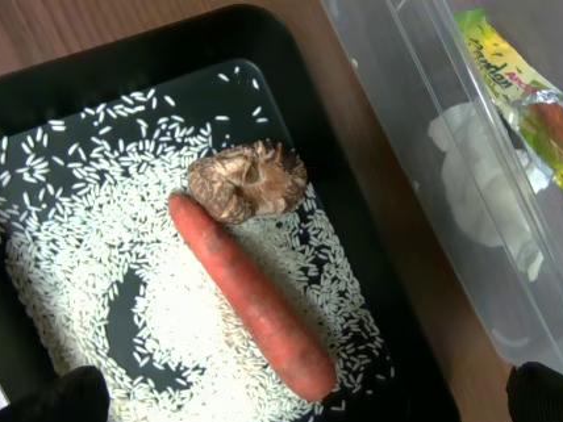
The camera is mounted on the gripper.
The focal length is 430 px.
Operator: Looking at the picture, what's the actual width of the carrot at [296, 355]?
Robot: 2.3cm.
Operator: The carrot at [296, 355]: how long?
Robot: 13.5cm.
